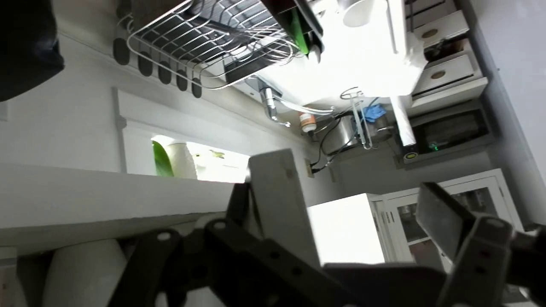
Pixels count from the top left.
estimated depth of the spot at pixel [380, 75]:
1.23 m
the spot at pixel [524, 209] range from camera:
1.71 m
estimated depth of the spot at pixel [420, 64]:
1.23 m
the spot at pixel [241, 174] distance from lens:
1.09 m
